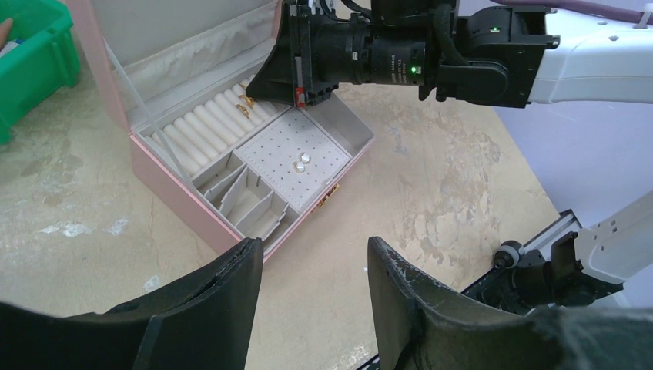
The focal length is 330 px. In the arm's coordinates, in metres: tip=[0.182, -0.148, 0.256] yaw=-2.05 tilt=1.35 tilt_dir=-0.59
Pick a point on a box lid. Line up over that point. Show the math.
Box lid: at (145, 28)
Where the gripper would land: (221, 312)
Gap right in the picture ≈ -0.115 m
Gap up in the picture ≈ 0.191 m
Picture right, in the arm's axes = (cos(yaw), sin(yaw)) = (cos(-2.05), sin(-2.05)) = (-0.461, -0.887)
Picture up, in the arm's axes = (-sin(yaw), cos(yaw)) = (0.887, -0.461)
Move = gap right × picture right + gap up × picture up = -0.115 × (-0.461, -0.887) + 0.191 × (0.887, -0.461) = (0.222, 0.014) m
Target = tip + move = (0.182, -0.148) + (0.222, 0.014) = (0.404, -0.134) m
Length of the move = √(0.222² + 0.014²) = 0.222 m
Lined up to begin with (within 0.02 m)? 0.222 ≥ 0.02, so no
